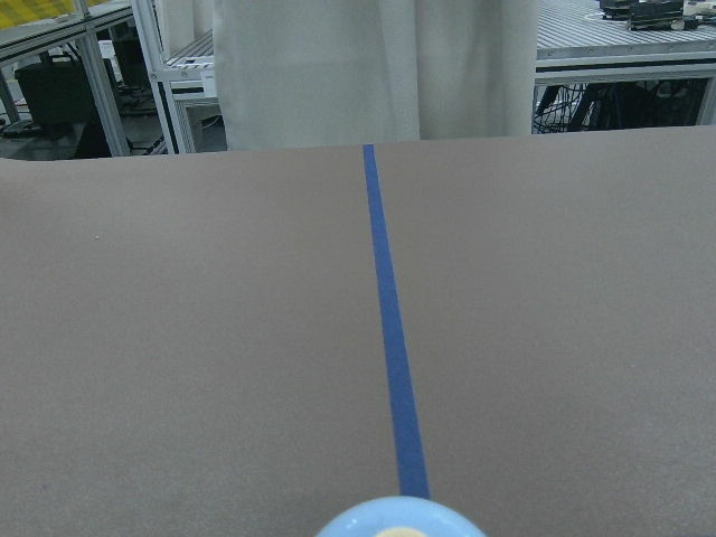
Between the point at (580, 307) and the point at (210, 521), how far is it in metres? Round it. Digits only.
0.21
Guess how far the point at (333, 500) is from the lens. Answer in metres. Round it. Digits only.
0.19
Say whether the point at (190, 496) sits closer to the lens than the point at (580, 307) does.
yes
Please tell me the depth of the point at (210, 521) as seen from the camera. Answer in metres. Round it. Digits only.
0.19
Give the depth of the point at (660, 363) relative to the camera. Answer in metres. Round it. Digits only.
0.24
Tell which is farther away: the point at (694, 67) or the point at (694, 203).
point at (694, 67)
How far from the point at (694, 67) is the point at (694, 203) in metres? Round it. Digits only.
0.81
